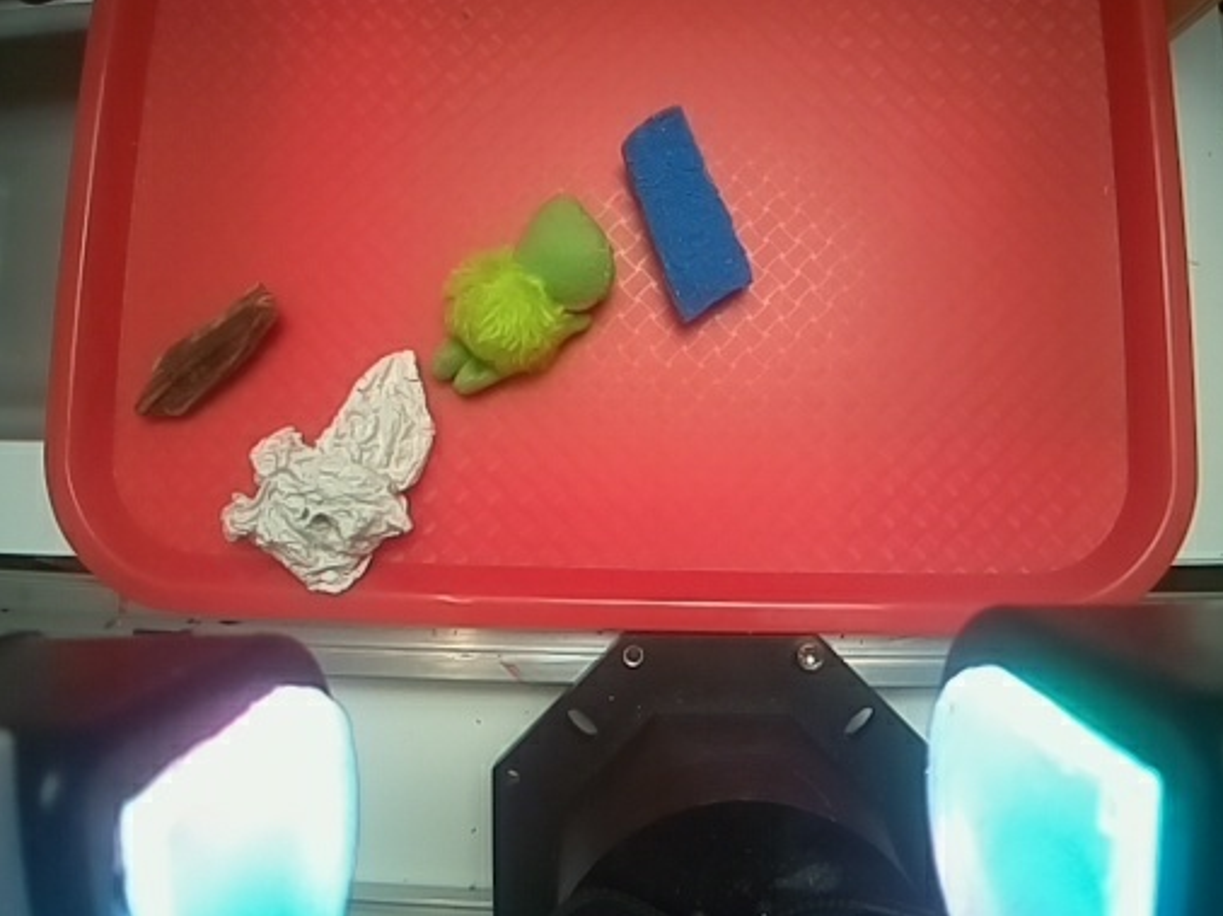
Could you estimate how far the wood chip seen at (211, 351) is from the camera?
12.3 inches.
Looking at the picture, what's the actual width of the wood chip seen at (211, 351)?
0.9 inches.
